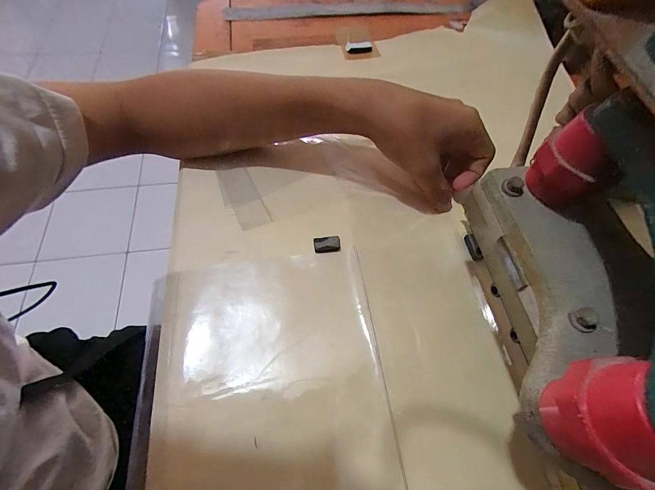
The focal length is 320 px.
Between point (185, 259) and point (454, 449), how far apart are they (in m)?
0.24

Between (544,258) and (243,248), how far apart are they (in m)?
0.22

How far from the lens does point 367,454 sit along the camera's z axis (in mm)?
207

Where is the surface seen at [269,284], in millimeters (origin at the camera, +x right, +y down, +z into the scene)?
(-48, 33, 267)

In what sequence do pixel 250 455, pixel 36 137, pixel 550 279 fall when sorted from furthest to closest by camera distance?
pixel 36 137 > pixel 250 455 > pixel 550 279

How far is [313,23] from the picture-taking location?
0.47 m

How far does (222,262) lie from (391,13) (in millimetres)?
461

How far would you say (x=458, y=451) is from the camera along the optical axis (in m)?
0.21

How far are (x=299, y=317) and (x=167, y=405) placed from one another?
0.351 ft

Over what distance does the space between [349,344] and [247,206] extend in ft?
0.49

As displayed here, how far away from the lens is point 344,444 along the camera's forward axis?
0.21 metres

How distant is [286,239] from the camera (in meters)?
0.28

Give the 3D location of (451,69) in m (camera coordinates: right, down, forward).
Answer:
(0.166, -0.236, 0.436)

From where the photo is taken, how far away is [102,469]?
373 mm

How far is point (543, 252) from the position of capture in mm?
164

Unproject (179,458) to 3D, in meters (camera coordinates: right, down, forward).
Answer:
(-0.094, 0.136, 0.205)

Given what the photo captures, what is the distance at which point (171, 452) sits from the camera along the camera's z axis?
206 mm

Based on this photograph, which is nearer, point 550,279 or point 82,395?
point 550,279

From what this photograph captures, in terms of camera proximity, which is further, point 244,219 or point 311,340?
point 244,219

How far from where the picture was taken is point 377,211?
297 mm

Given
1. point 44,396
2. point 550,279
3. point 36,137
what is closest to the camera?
point 550,279

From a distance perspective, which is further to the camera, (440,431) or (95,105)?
(95,105)

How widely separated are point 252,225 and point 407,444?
20.4 cm
